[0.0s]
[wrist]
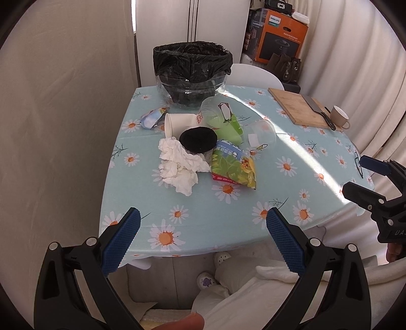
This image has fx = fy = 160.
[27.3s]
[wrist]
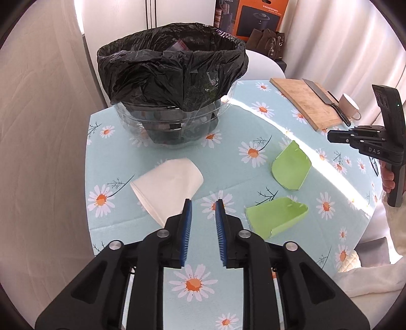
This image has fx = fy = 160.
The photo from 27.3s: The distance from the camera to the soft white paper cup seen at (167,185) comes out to 19.8 centimetres.
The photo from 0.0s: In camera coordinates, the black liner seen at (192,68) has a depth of 33.8 centimetres.
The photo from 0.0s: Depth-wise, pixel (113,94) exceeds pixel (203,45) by 28.3 centimetres.
